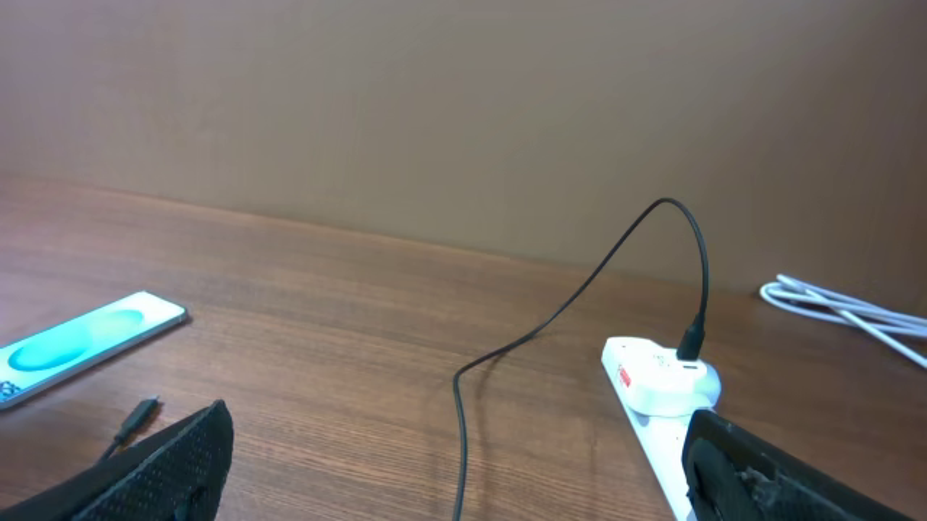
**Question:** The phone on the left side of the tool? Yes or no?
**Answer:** yes

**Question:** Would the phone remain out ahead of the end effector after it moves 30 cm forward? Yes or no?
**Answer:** no

